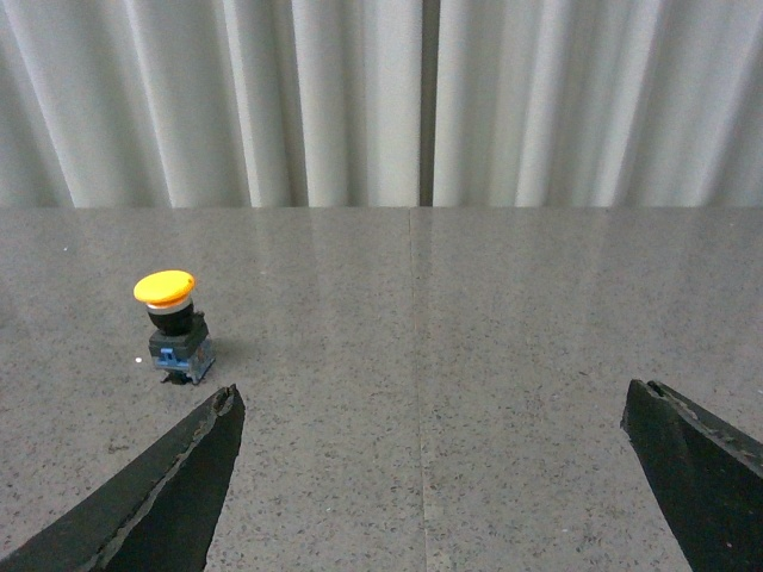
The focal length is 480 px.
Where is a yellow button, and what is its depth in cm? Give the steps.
Location: (168, 286)
Edges: (135, 287), (192, 287)
Size in the image = 192 - 135 = 57 px
Physical size: about 3.7 cm
Depth = focal length * physical size / size in the image = 480 * 3.7 / 57 = 31.2 cm
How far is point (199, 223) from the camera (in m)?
0.612
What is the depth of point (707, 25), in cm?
57.9
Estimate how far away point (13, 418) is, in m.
0.317
